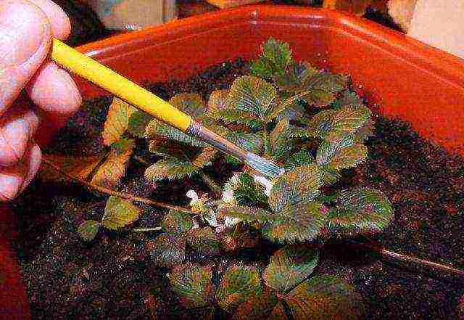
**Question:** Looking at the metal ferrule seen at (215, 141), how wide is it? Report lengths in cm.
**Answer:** 0.4 cm.

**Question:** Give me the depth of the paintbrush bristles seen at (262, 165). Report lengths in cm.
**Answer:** 24.1 cm.

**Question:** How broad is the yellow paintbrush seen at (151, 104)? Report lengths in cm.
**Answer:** 0.6 cm.

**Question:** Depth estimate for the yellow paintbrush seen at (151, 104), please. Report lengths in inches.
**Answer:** 8.5 in.

